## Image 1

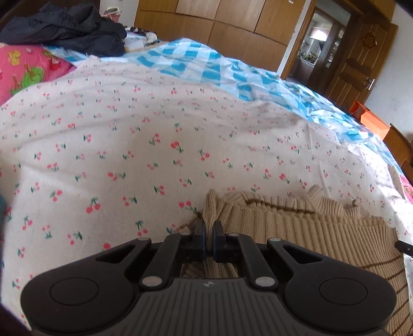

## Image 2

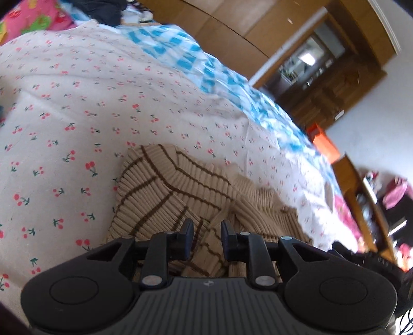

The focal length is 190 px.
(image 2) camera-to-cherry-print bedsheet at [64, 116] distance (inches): 7.3
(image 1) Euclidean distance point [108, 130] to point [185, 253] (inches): 7.7
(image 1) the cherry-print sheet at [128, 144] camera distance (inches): 8.3
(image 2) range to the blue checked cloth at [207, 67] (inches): 27.9
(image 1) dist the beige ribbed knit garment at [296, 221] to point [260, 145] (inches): 5.8
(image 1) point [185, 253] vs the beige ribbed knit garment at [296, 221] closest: point [185, 253]
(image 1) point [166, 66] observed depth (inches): 19.0
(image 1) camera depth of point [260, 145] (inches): 11.4
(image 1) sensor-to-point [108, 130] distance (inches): 8.5
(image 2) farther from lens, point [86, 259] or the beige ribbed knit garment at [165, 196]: beige ribbed knit garment at [165, 196]
